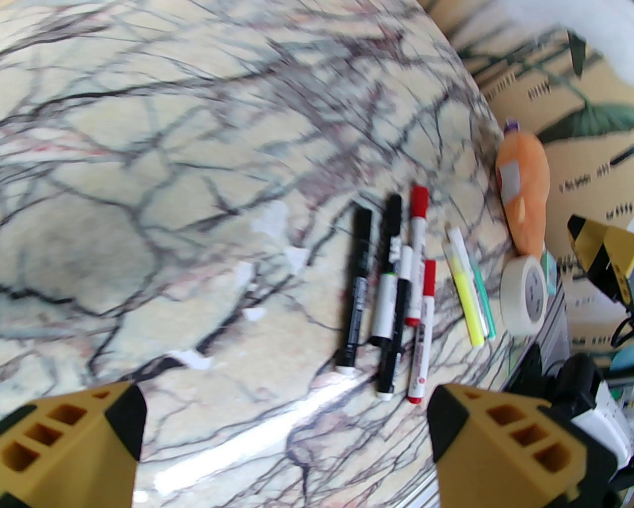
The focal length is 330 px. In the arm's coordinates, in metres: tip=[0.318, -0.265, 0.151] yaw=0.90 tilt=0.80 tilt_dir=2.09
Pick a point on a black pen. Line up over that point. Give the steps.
Black pen: at (390, 348)
Going straight down, the gripper lands at: (200, 356)
Error right in the image: about 0.161 m
Error up in the image: about 0.000 m
Image right, in the arm's axes = (cos(yaw), sin(yaw)) = (cos(0.90), sin(0.90)) = (0.622, 0.783)
Image up, in the arm's axes = (-sin(yaw), cos(yaw)) = (-0.783, 0.622)
Move = error right * image right + error up * image up = 0.161 * (0.622, 0.783) + 0.000 * (-0.783, 0.622) = (0.100, 0.126) m
Target = tip + move = (0.318, -0.265) + (0.100, 0.126) = (0.418, -0.139) m
Length of the move = sqrt(0.100^2 + 0.126^2) = 0.161 m
Lined up before the move (within 0.02 m)? 0.161 >= 0.02, so no
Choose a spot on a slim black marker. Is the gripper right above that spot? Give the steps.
Slim black marker: at (362, 226)
Going straight down, the gripper lands at: (200, 356)
Error right in the image: about 0.136 m
Error up in the image: about 0.108 m
Image right, in the arm's axes = (cos(yaw), sin(yaw)) = (cos(0.90), sin(0.90)) = (0.622, 0.783)
Image up, in the arm's axes = (-sin(yaw), cos(yaw)) = (-0.783, 0.622)
Move = error right * image right + error up * image up = 0.136 * (0.622, 0.783) + 0.108 * (-0.783, 0.622) = (0.000, 0.174) m
Target = tip + move = (0.318, -0.265) + (0.000, 0.174) = (0.318, -0.091) m
Length of the move = sqrt(0.000^2 + 0.174^2) = 0.174 m
Lined up (within 0.02 m)? 0.174 >= 0.02, so no
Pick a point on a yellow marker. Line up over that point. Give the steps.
Yellow marker: at (469, 305)
Going straight down, the gripper lands at: (200, 356)
Error right in the image: about 0.288 m
Error up in the image: about 0.034 m
Image right, in the arm's axes = (cos(yaw), sin(yaw)) = (cos(0.90), sin(0.90)) = (0.622, 0.783)
Image up, in the arm's axes = (-sin(yaw), cos(yaw)) = (-0.783, 0.622)
Move = error right * image right + error up * image up = 0.288 * (0.622, 0.783) + 0.034 * (-0.783, 0.622) = (0.153, 0.247) m
Target = tip + move = (0.318, -0.265) + (0.153, 0.247) = (0.471, -0.018) m
Length of the move = sqrt(0.153^2 + 0.247^2) = 0.291 m
Lined up before the move (within 0.02 m)? 0.291 >= 0.02, so no
